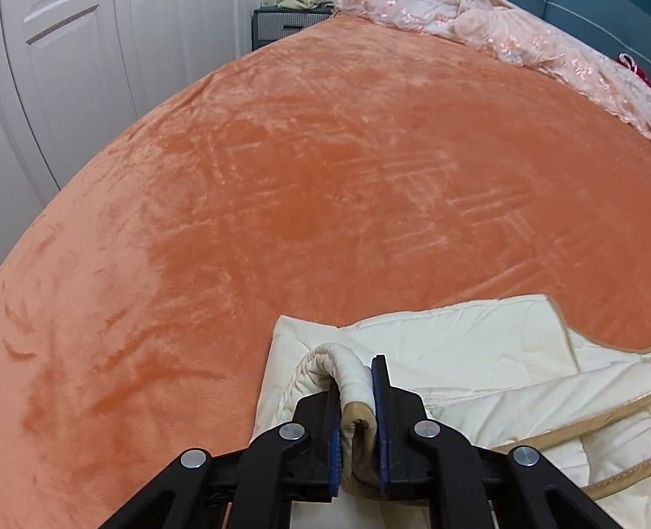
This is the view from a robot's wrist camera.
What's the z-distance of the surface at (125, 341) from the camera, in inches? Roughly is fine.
7

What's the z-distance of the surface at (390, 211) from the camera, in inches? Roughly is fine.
11

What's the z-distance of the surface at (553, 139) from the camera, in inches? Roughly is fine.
17

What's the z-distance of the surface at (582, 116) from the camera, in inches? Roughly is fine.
23

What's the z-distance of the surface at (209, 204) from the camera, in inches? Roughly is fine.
11

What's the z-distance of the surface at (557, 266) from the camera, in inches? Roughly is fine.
10

